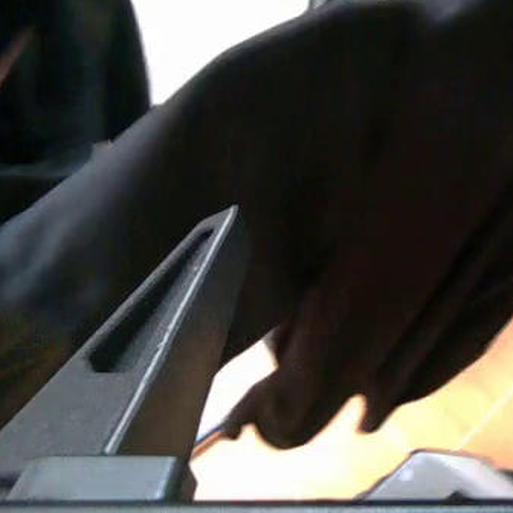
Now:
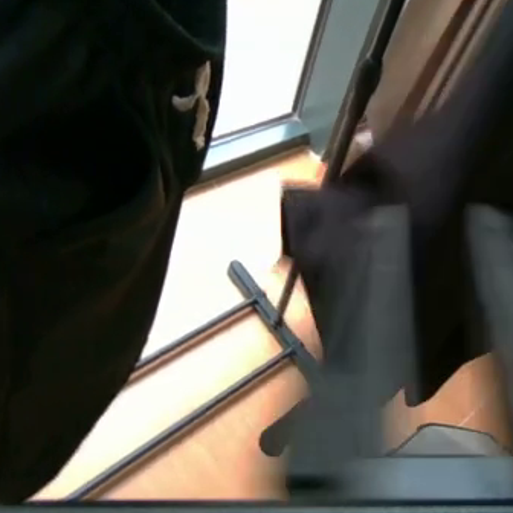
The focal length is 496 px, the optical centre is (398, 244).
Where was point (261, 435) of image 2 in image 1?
hidden
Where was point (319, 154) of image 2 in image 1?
hidden
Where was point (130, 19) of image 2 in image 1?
out of view
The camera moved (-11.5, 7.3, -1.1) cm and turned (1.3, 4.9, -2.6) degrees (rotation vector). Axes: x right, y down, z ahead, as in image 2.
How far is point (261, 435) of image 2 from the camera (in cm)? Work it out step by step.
Match in image 1: hidden, so can't triangulate
Depth ≈ 110.5 cm
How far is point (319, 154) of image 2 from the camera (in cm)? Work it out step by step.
Match in image 1: hidden, so can't triangulate
Depth ≈ 162.5 cm
